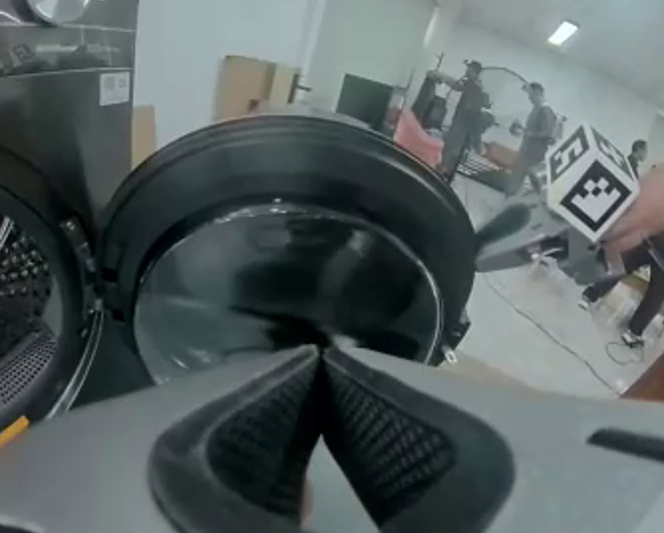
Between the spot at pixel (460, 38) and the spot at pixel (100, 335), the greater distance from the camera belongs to the spot at pixel (460, 38).
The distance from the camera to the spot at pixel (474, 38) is 13.4 ft.
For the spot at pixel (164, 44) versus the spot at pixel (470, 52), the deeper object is the spot at pixel (470, 52).
